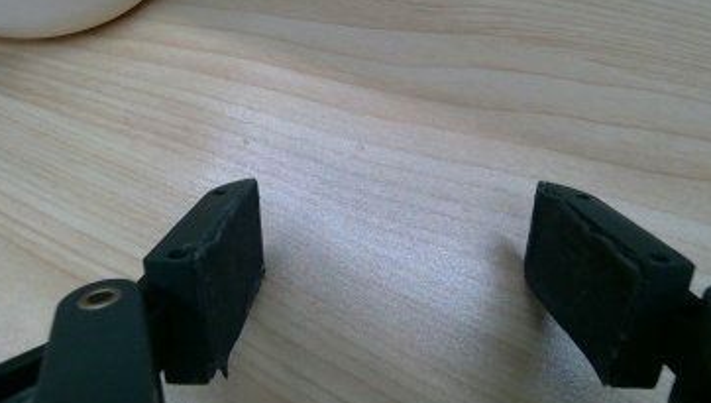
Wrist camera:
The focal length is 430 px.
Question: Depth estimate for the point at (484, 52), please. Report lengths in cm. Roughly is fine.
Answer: 14 cm

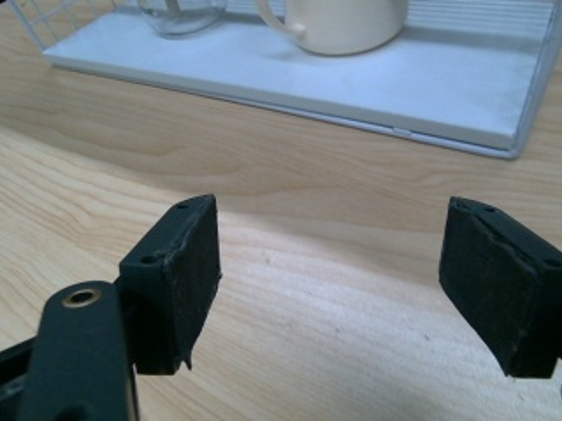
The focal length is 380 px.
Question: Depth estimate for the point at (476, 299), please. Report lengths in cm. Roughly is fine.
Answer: 9 cm

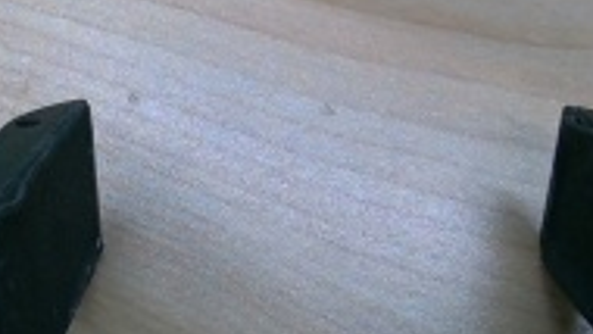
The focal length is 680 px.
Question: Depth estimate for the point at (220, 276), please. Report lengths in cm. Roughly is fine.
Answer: 11 cm

